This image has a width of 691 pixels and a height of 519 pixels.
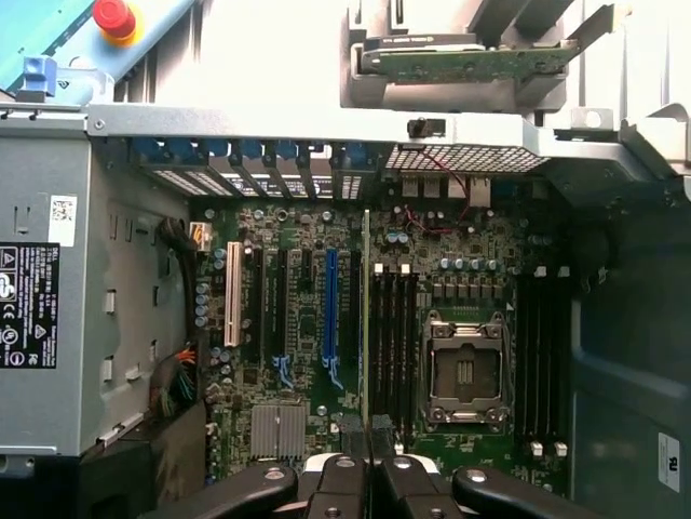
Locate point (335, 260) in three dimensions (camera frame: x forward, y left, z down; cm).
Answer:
(35.5, 0.8, -0.4)

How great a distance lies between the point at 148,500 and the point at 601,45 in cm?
51.7

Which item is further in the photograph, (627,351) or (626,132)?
(627,351)

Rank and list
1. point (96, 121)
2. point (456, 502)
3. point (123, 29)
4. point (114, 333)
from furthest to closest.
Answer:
point (123, 29) > point (114, 333) > point (96, 121) > point (456, 502)

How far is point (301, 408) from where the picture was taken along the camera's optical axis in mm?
355

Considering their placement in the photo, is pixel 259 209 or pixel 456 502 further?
pixel 259 209

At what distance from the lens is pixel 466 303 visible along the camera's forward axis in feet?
1.20

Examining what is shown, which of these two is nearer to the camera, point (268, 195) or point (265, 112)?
point (265, 112)

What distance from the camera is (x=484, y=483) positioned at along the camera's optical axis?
0.09 meters

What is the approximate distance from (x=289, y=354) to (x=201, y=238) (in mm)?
120

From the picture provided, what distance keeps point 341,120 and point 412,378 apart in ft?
0.76

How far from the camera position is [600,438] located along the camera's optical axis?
32.2 centimetres

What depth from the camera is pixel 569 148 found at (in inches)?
9.21

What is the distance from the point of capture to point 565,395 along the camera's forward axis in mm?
362

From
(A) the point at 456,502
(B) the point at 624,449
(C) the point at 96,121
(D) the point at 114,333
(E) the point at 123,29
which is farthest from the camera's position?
(E) the point at 123,29

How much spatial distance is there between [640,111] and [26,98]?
0.48 m

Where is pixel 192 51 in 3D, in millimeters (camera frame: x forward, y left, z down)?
(386, 139, -195)

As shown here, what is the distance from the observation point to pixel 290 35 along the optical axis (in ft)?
1.27

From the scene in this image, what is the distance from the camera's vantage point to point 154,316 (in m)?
0.30

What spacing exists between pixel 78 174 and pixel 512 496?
236 mm

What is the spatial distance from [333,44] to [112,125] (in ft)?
0.80

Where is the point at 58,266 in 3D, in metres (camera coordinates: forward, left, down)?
(0.216, 0.147, 0.001)

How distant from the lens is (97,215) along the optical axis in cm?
22.6
